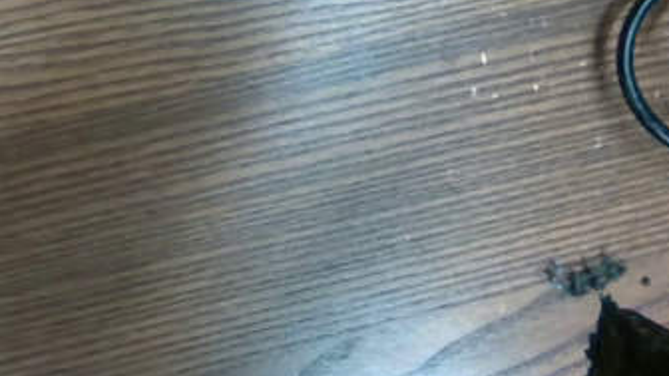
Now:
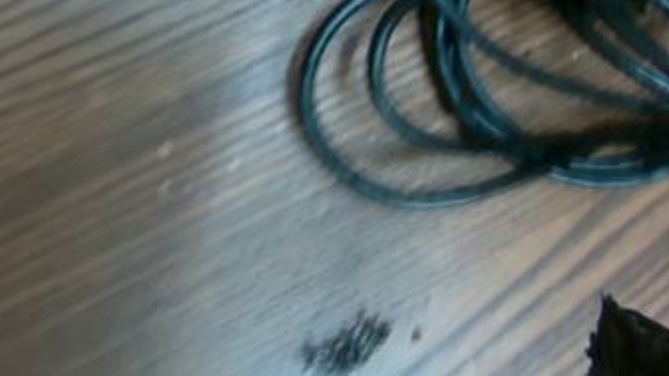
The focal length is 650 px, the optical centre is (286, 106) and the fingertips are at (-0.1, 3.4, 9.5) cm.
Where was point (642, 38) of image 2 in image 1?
out of view
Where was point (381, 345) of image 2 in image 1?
[614, 280]
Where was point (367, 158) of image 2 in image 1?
[650, 109]
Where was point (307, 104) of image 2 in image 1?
[626, 49]
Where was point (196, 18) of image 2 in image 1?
out of view
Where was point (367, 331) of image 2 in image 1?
[605, 264]
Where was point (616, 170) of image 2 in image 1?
out of view
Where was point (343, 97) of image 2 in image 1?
[643, 51]
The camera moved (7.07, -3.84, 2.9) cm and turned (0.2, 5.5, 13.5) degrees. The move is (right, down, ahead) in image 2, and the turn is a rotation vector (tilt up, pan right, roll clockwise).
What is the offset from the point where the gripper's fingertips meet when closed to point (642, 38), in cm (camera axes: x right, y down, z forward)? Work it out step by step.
Match in image 1: out of view, so can't triangulate
Depth ≈ 16.9 cm
Right of the camera = (x − centre x) × depth / focal length = (642 − 286) × 16.9 / 650 = 9.3 cm
Down from the camera = (y − centre y) × depth / focal length = (38 − 106) × 16.9 / 650 = -1.8 cm
From the fingertips = (right, down, depth) − fingertips = (9.3, -1.8, 16.9) − (-0.1, 3.4, 9.5) = (9.4, -5.2, 7.4) cm
If I closed now, would that point be between the fingertips? no
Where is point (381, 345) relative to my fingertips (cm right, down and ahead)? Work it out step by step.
Match in image 1: (614, 280)
Lens distortion: small
With the camera's turn undone = (614, 280) rotated by (-0.2, -5.5, -13.5) degrees = (570, 204)
Parallax in x = 570 − 381 = 189 px
Pixels from centre = 570 − 286 = 284 px
Depth = (focal length × move right − pixels from centre × move ahead) / parallax = (650 × 7.07 − 284 × 2.9) / 189 = (4595.5 − 823.6) / 189 = 3771.9 / 189 = 20.0 cm
Right of the camera = (x − centre x) × depth / focal length = (381 − 286) × 20.0 / 650 = 2.9 cm
Down from the camera = (y − centre y) × depth / focal length = (345 − 106) × 20.0 / 650 = 7.4 cm
From the fingertips = (right, down, depth) − fingertips = (2.9, 7.4, 20.0) − (-0.1, 3.4, 9.5) = (3.0, 4.0, 10.5) cm
If I closed now, would that point be between the fingertips? no
